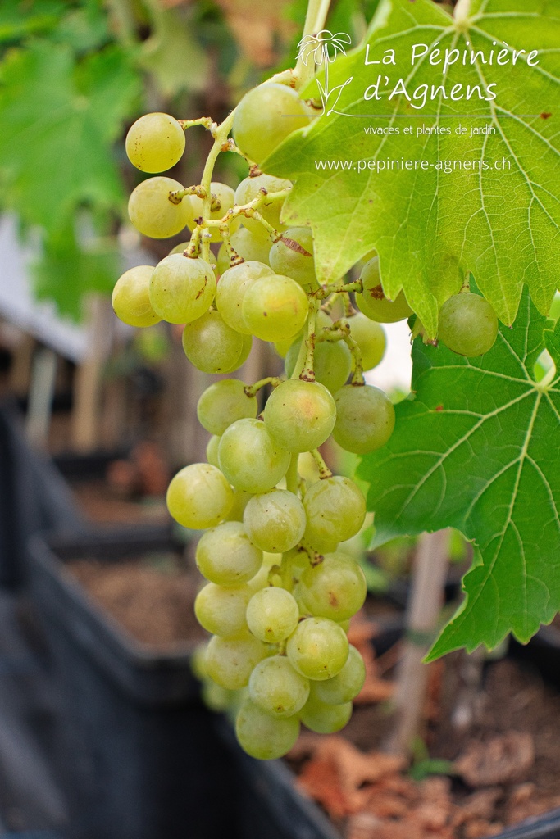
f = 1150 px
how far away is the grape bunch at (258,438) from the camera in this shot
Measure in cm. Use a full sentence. The range from the camera to the grape bunch at (258,438) is 31.0 cm.
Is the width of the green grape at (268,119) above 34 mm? nope
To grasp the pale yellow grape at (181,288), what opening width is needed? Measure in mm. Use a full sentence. From the image, the width of the pale yellow grape at (181,288) is estimated at 17 mm.
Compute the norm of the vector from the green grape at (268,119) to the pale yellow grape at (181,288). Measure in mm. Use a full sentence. A straight line from the green grape at (268,119) to the pale yellow grape at (181,288) would be 50 mm long.
